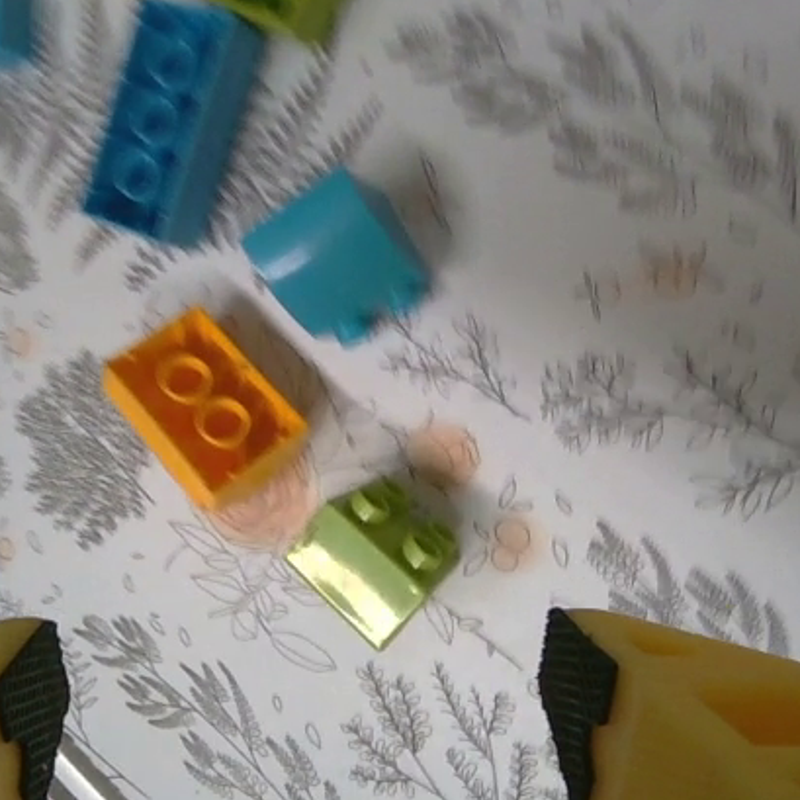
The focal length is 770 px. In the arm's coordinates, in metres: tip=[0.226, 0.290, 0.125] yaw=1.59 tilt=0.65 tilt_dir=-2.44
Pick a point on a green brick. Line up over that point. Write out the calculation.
Green brick: at (376, 560)
Going straight down, the gripper lands at: (487, 515)
Gap right in the image ≈ -0.019 m
Gap up in the image ≈ -0.006 m
Image right, in the arm's axes = (cos(yaw), sin(yaw)) = (cos(1.59), sin(1.59)) = (-0.019, 1.000)
Image up, in the arm's axes = (-sin(yaw), cos(yaw)) = (-1.000, -0.019)
Move = gap right · image right + gap up · image up = -0.019 · (-0.019, 1.000) + (-0.006) · (-1.000, -0.019) = (0.006, -0.019) m
Goal = tip + move = (0.226, 0.290) + (0.006, -0.019) = (0.232, 0.271) m
Length of the move = √(0.006² + (-0.019)²) = 0.01992 m
Already lined up (within 0.02 m)? 0.01992 < 0.02, so yes
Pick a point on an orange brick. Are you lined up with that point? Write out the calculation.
Orange brick: at (206, 401)
Going straight down, the gripper lands at: (487, 515)
Gap right in the image ≈ -0.067 m
Gap up in the image ≈ 0.030 m
Image right, in the arm's axes = (cos(yaw), sin(yaw)) = (cos(1.59), sin(1.59)) = (-0.019, 1.000)
Image up, in the arm's axes = (-sin(yaw), cos(yaw)) = (-1.000, -0.019)
Move = gap right · image right + gap up · image up = -0.067 · (-0.019, 1.000) + 0.030 · (-1.000, -0.019) = (-0.029, -0.068) m
Goal = tip + move = (0.226, 0.290) + (-0.029, -0.068) = (0.197, 0.222) m
Length of the move = √((-0.029)² + (-0.068)²) = 0.074 m
Lined up (within 0.02 m)? 0.074 ≥ 0.02, so no
